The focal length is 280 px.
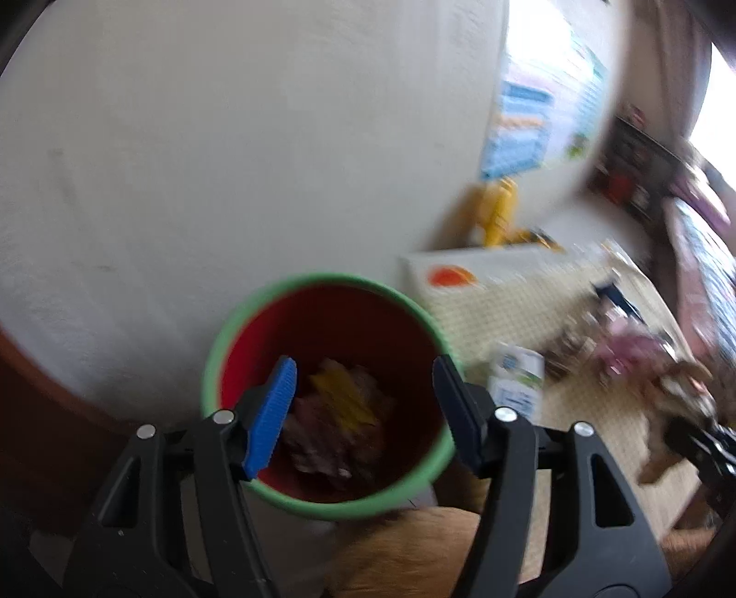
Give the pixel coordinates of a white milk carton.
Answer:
[515,382]

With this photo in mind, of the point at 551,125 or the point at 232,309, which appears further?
the point at 551,125

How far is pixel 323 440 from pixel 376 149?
0.439 meters

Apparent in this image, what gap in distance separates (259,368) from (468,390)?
29.7cm

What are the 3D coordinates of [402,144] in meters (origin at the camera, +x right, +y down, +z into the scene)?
(0.063, -0.249, 0.440)

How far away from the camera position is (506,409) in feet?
0.248

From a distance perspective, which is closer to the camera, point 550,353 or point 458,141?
point 550,353

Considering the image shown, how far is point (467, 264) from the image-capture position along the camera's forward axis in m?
0.381

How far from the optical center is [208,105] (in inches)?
9.06

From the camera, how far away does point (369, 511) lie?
15.8cm

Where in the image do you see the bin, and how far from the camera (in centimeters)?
(322,504), 16.0 centimeters

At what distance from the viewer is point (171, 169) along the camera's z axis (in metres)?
0.252

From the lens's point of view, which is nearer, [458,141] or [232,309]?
[232,309]

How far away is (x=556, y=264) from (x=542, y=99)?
1.985 ft

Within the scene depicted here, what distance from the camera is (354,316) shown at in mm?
342

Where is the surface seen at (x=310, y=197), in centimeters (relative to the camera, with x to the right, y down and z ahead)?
(-8.5, -13.9, 40.8)

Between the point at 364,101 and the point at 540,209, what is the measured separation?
1135 mm

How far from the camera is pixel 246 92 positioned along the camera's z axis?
0.809ft

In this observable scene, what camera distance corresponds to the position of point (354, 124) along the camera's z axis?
365mm
